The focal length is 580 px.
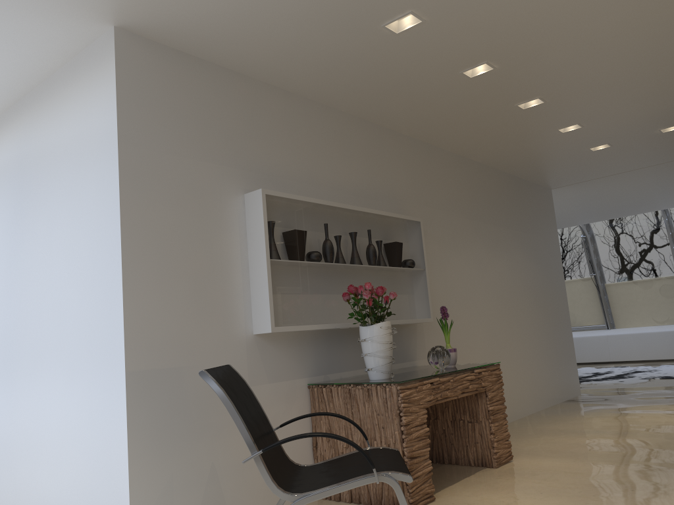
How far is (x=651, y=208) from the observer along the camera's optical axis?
10.6m

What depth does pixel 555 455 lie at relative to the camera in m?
4.55

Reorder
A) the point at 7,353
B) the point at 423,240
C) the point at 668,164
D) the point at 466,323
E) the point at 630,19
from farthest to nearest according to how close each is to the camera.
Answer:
the point at 668,164 > the point at 466,323 > the point at 423,240 > the point at 7,353 > the point at 630,19

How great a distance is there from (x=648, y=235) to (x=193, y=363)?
11.6 m

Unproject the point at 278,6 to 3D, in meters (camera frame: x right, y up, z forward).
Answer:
(-0.33, 1.38, 3.26)

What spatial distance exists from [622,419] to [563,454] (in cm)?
169

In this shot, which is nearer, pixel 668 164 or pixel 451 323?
pixel 451 323

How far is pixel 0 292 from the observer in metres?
4.16

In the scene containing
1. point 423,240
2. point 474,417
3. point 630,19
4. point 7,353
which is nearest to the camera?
point 630,19

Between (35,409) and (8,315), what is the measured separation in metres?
0.75

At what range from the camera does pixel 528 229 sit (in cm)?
752

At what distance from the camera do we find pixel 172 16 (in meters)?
3.27

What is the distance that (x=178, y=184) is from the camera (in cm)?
347

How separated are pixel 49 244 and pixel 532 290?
5.61 meters

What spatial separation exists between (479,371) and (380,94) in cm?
225

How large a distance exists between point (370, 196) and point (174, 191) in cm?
197

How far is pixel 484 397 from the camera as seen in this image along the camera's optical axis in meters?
4.38

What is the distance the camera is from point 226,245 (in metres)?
3.67

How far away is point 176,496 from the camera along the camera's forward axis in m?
3.13

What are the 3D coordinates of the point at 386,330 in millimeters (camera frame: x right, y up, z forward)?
(322, -513, 3837)

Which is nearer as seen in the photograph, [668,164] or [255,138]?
[255,138]

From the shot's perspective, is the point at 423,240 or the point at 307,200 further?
the point at 423,240

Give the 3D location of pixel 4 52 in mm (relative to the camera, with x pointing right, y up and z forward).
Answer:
(-1986, 1195, 3492)
